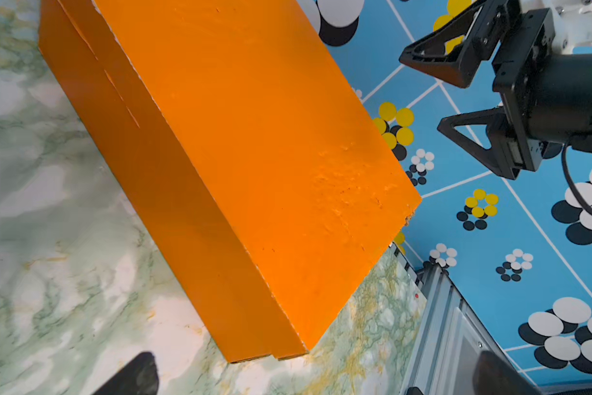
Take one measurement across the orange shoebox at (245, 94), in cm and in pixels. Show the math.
Physical span: about 27.5 cm
Edges: (114, 174), (324, 46)
Span in pixels = sqrt((324 - 114)^2 + (174 - 46)^2) = 246 px
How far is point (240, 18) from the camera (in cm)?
32.8
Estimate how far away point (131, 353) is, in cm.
25.2
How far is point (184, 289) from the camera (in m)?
0.295
